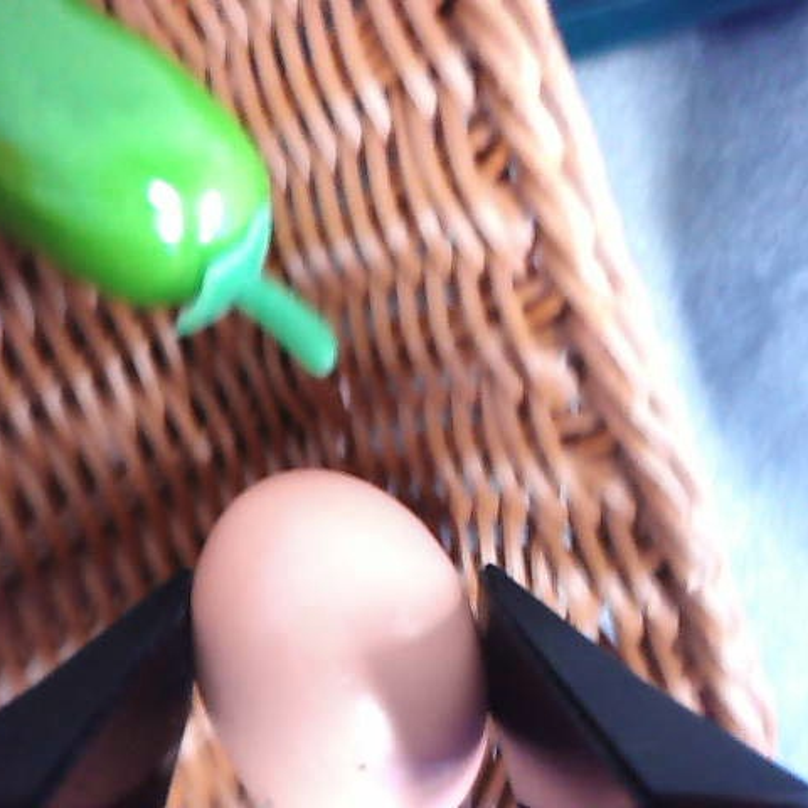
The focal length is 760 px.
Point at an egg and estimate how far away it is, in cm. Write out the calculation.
Pixel: (340, 680)
Edge pixels: (196, 638), (477, 638)
Apparent size = 477 − 196 = 281 px
True size ≈ 4.0 cm
Depth = focal length × true size / apparent size = 760 × 4.0 / 281 = 10.8 cm
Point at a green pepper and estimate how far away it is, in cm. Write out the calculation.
Pixel: (42, 113)
Edge pixels: (25, 243), (152, 49)
Apparent size = √((152 − 25)² + (243 − 49)²) = 232 px
True size ≈ 3.0 cm
Depth = focal length × true size / apparent size = 760 × 3.0 / 232 = 9.8 cm
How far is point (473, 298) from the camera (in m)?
0.113
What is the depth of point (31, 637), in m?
0.123
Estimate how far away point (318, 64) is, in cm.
11.1
